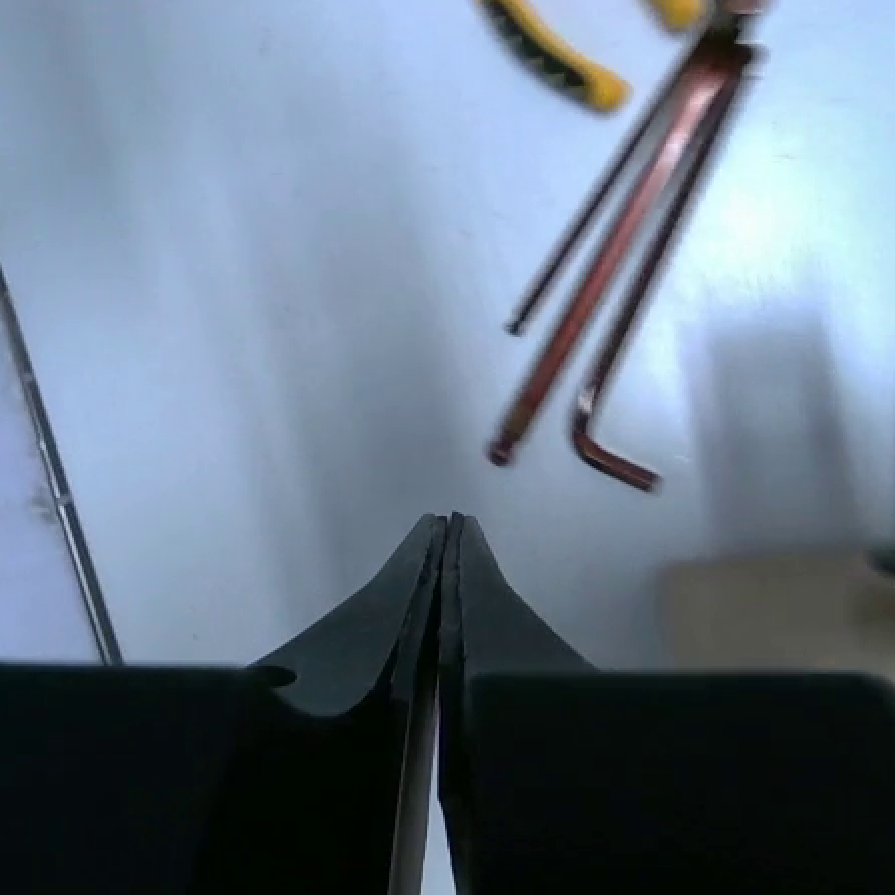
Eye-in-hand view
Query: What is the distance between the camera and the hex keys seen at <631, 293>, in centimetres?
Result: 29.3
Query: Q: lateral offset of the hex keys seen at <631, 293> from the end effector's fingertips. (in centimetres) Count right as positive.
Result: 6.1
